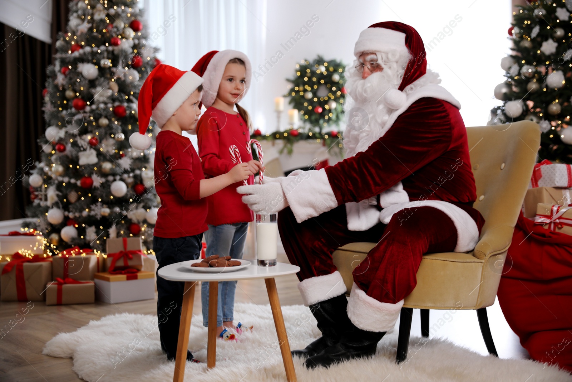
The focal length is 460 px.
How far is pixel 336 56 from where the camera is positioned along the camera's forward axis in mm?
5707

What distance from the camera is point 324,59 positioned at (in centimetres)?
565

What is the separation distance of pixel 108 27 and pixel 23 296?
1.98 m

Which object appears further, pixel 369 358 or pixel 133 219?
pixel 133 219

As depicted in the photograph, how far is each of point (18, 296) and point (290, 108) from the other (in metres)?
3.63

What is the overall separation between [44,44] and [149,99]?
391 centimetres

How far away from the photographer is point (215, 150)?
194 cm

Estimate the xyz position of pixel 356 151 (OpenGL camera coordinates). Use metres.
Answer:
(0.29, 0.16, -1.90)

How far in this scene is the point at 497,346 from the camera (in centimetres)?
198

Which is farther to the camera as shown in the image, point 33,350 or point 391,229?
point 33,350

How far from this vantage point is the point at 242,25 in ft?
17.7

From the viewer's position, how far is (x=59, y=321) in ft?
7.94

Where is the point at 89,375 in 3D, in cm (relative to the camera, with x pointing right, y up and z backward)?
(-67, -63, -158)

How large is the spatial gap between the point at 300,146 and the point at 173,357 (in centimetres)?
370

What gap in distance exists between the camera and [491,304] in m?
1.60

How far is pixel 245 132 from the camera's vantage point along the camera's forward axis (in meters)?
2.10

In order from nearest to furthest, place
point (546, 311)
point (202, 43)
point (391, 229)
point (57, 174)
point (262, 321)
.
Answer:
point (391, 229), point (546, 311), point (262, 321), point (57, 174), point (202, 43)

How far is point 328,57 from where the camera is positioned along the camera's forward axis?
569 cm

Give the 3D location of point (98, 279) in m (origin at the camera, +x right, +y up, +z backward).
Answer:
(-1.21, -0.57, -3.00)

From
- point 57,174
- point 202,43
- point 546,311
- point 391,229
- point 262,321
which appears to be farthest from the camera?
point 202,43

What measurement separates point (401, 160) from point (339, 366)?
723 mm

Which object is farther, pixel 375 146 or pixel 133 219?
pixel 133 219

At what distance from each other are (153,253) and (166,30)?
8.63 feet
